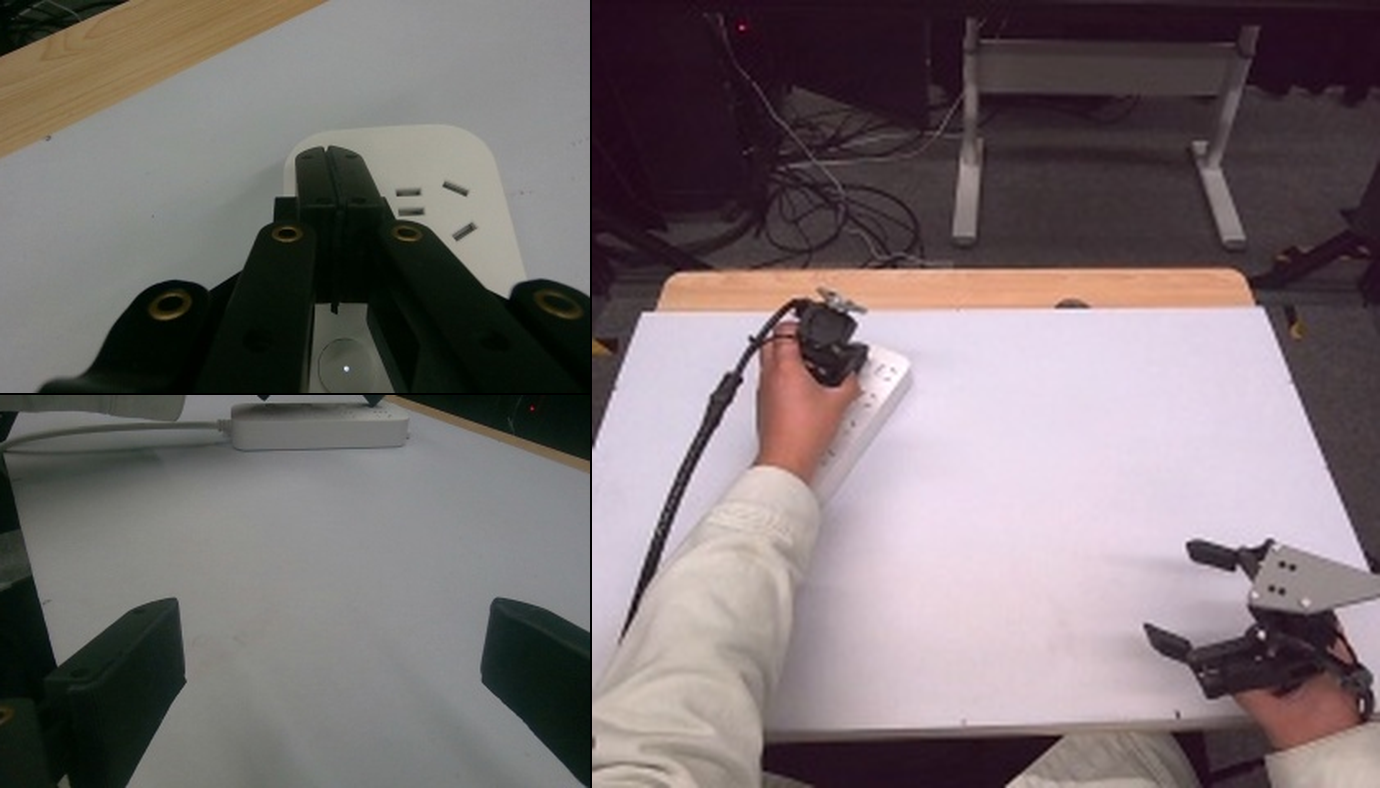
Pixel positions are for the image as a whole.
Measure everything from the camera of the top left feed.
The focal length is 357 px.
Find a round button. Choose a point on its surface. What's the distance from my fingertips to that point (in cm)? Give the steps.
Where the fingertips would meet: at (316, 181), depth ~ 10.8 cm
Round button: at (345, 369), depth ~ 8.5 cm
Ahead = object depth - fingertip depth = 8.5 - 10.8 = -2.3 cm
Right of the fingertips ~ 0.6 cm
Down from the fingertips ~ 4.6 cm
Total distance = sqrt(ahead**2 + right**2 + down**2) = sqrt((-2.3)**2 + 0.6**2 + 4.6**2) = 5.2 cm
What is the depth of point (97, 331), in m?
0.132
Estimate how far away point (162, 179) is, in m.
0.157
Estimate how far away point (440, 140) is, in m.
0.119
